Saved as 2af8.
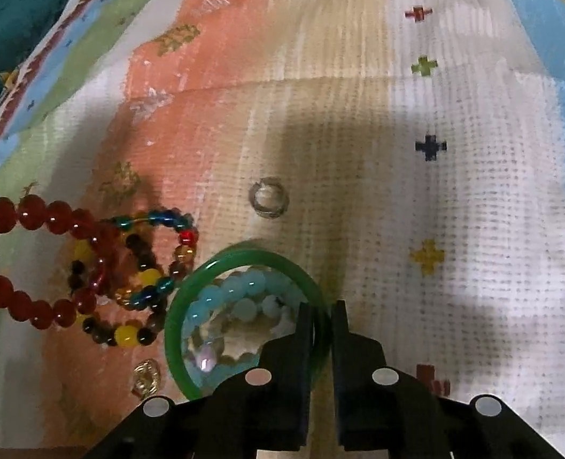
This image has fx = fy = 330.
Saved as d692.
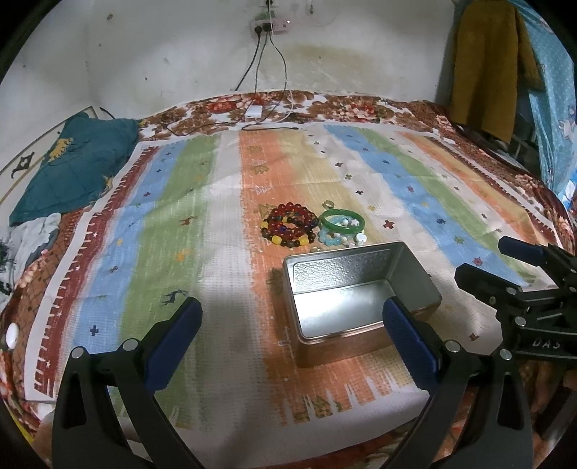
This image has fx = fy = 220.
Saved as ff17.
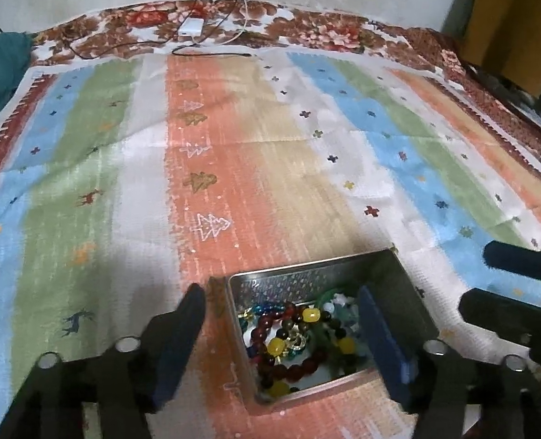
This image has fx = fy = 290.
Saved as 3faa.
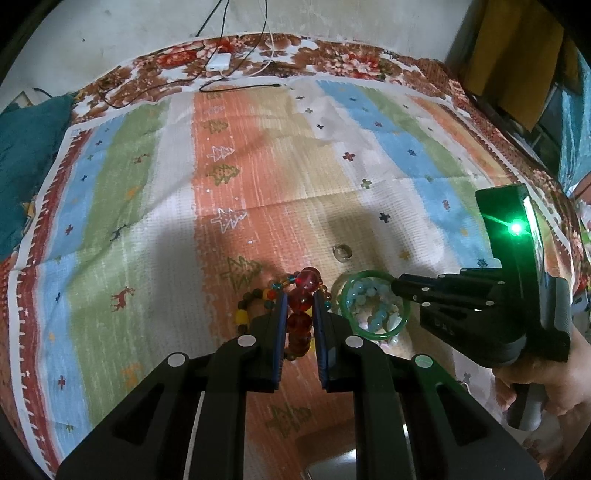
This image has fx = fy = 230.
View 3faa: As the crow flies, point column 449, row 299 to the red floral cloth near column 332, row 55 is 0.84 m.
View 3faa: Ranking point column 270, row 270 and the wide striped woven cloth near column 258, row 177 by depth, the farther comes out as the wide striped woven cloth near column 258, row 177.
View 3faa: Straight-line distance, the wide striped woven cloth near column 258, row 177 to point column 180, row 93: 0.39 m.
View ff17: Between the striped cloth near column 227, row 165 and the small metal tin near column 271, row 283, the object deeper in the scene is the striped cloth.
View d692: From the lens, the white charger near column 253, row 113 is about 0.83 m away.
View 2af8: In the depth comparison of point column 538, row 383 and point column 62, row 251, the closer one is point column 538, row 383.
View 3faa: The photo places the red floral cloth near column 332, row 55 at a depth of 0.59 m.
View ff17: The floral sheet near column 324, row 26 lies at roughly 0.86 m from the camera.
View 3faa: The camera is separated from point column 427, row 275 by 0.25 m.
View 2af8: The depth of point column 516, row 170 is 0.13 m.
